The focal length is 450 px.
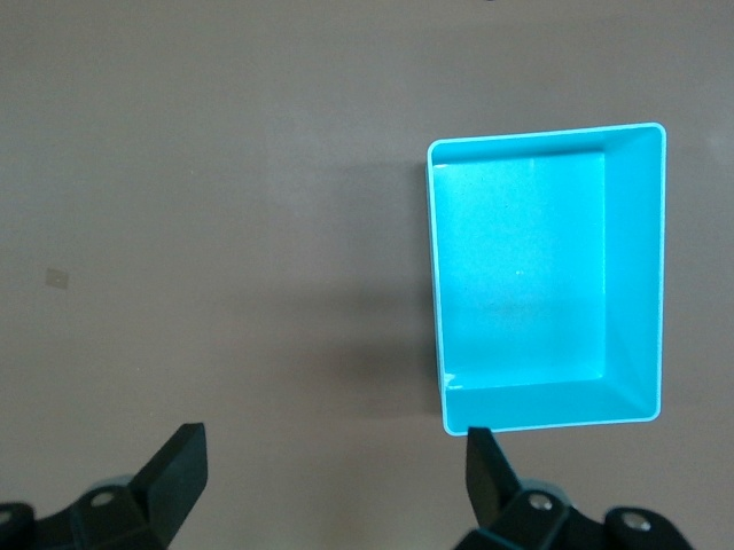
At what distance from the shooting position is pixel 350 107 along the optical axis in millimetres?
535

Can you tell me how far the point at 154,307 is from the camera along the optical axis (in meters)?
0.575

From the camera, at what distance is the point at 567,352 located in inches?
22.61

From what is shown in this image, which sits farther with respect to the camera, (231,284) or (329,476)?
(329,476)

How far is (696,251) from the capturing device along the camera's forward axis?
1.824 feet

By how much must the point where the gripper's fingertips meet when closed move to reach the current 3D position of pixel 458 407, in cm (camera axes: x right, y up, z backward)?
(12.0, -10.2, -38.3)

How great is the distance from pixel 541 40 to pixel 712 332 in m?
0.431

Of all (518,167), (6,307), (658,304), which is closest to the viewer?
(658,304)

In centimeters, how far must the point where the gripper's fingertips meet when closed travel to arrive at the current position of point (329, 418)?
45.2

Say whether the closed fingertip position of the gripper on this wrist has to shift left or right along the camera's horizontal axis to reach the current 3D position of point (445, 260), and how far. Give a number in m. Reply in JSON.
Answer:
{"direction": "right", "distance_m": 0.106}

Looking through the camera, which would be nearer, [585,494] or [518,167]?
[518,167]

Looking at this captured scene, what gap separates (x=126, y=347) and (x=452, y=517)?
0.500 m

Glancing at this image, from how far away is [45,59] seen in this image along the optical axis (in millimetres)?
530

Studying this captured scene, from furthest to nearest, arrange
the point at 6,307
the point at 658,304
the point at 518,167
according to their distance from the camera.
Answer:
the point at 6,307
the point at 518,167
the point at 658,304

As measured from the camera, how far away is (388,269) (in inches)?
22.20

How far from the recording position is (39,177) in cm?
55.1

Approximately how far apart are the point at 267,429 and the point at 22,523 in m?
0.526

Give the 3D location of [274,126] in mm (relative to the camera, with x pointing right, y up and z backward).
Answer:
(-116, 183, -539)

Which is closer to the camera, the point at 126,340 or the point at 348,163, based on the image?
the point at 348,163

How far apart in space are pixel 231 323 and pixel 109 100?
0.312 meters

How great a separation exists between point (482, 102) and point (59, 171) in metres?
0.530

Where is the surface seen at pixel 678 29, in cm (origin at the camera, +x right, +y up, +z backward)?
(36.3, 29.2, -51.8)

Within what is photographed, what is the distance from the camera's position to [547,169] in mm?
541

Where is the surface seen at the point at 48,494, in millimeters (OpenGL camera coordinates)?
(-449, -305, -616)

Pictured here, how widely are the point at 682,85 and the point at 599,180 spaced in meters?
0.146

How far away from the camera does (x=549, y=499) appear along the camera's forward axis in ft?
0.342

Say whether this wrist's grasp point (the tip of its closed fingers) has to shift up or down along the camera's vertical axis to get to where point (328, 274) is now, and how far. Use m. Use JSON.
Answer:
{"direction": "up", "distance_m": 0.063}
